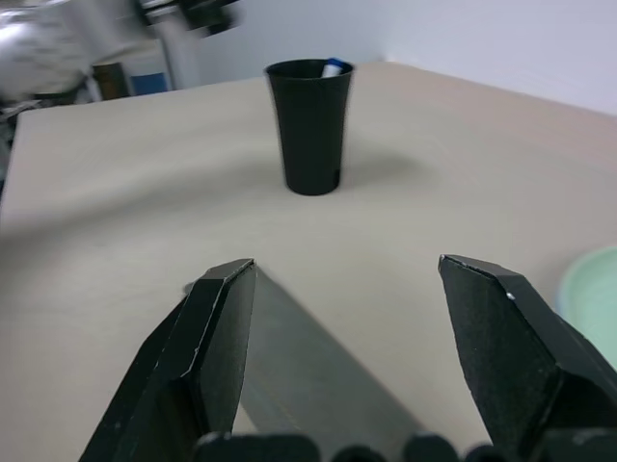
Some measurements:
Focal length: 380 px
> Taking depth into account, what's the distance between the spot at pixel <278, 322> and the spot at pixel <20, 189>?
It comes to 33 centimetres.
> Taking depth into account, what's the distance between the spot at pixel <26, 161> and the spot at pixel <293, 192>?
It comes to 32 centimetres.
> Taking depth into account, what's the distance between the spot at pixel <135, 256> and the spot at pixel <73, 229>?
It comes to 8 centimetres.
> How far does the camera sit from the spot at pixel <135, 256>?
That's 29 centimetres.
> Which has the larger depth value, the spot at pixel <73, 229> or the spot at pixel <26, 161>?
The spot at pixel <26, 161> sits farther back.
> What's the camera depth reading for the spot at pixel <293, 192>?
Around 37 centimetres.
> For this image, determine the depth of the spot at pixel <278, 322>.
Roughly 24 centimetres.
